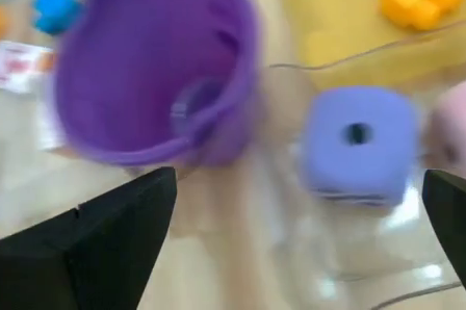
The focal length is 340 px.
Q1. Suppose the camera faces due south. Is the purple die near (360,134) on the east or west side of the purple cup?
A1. West.

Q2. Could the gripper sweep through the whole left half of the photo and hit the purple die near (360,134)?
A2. No.

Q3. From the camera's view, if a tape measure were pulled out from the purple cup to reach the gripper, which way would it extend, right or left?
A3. Right.

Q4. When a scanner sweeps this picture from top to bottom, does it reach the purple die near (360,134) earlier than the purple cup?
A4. No.

